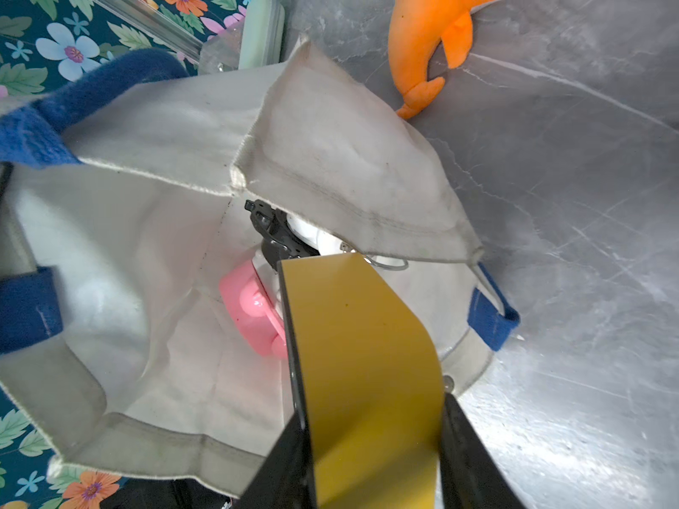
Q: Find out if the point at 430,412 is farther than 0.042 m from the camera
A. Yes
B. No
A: A
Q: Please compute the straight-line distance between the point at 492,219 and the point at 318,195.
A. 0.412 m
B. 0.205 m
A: B
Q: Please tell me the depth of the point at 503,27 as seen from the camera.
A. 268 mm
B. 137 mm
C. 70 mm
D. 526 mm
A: A
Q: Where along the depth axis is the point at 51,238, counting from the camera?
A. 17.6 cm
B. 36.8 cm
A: A
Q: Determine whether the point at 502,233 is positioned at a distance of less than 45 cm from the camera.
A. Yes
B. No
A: A
